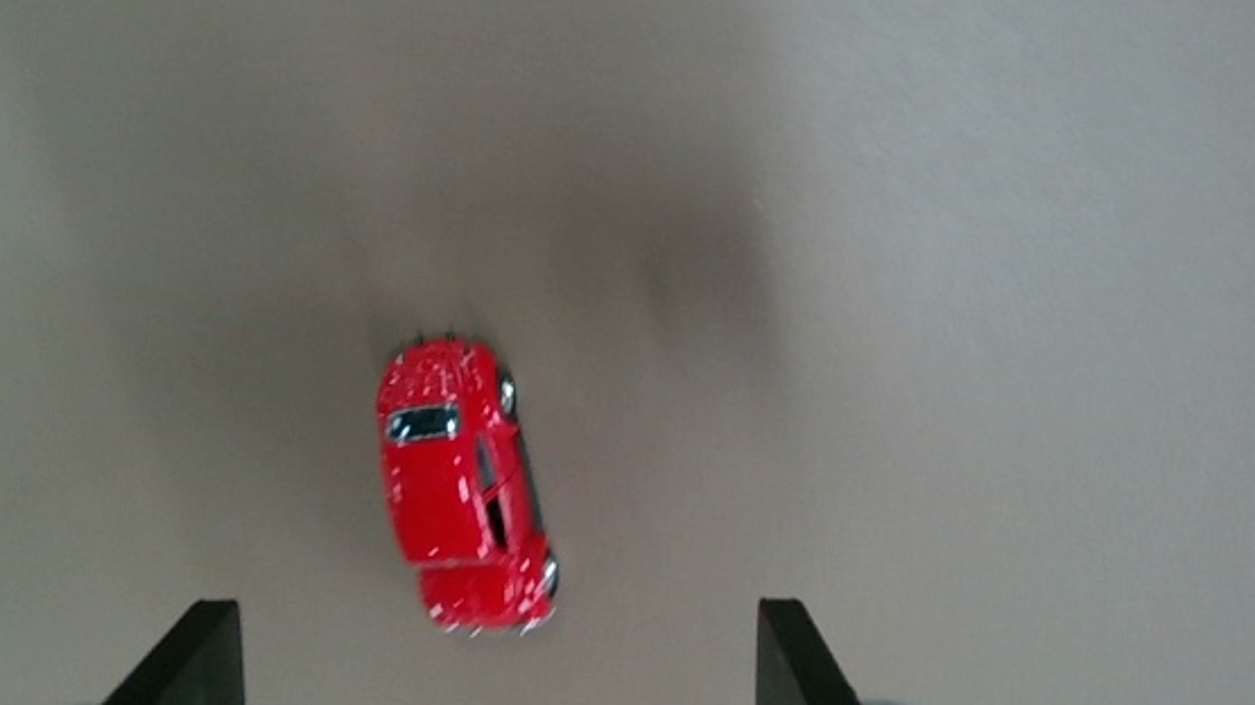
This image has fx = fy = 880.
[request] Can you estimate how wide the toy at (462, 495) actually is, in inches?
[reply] 1.5 inches.
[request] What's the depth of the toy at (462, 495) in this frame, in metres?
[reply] 0.226 metres.
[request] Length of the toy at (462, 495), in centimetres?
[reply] 8.4 centimetres.
